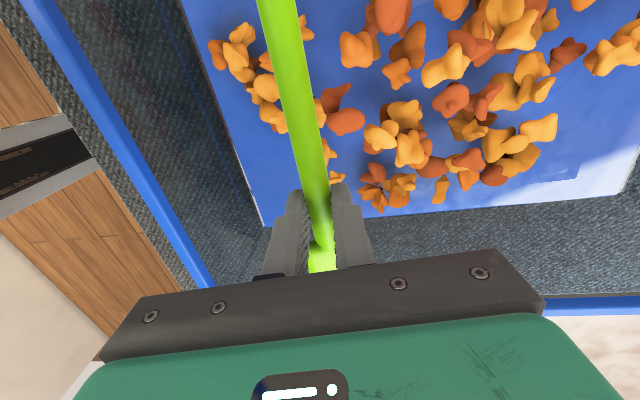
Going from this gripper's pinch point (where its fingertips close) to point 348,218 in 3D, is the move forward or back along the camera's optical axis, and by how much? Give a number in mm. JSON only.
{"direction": "back", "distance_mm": 43}

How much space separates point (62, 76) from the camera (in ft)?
1.162

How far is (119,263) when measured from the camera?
1.760 meters

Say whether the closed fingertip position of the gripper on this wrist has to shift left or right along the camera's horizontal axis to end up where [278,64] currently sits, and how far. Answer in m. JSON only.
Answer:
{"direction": "left", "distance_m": 0.018}

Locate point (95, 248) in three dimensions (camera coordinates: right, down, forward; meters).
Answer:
(-1.472, 0.318, 1.703)

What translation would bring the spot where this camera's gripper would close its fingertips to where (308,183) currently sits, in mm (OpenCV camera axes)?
(-6, -9, -22)

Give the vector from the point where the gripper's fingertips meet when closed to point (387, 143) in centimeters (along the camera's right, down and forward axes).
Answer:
(6.4, -5.3, 8.2)

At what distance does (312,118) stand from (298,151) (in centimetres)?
1.8

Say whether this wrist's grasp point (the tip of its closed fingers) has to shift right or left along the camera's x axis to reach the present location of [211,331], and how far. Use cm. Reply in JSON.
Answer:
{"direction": "left", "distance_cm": 2.8}

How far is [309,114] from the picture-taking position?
4.96 inches

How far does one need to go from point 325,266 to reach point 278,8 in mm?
140

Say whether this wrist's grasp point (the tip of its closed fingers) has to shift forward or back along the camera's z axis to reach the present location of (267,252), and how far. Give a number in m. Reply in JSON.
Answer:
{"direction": "back", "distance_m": 0.053}

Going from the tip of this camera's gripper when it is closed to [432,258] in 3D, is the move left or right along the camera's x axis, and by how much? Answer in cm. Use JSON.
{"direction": "right", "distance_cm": 3.2}

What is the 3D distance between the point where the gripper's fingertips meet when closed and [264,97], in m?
0.189

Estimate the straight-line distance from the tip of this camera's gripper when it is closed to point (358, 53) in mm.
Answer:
123

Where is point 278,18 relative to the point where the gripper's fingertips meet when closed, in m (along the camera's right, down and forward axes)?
(-0.017, -0.073, -0.059)

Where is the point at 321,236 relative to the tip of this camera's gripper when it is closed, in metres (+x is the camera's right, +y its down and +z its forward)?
(0.001, 0.023, -0.005)

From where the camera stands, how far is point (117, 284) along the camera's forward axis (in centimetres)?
188.8

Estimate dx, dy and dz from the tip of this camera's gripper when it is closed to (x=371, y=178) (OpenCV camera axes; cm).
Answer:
(6.8, -2.8, 17.8)
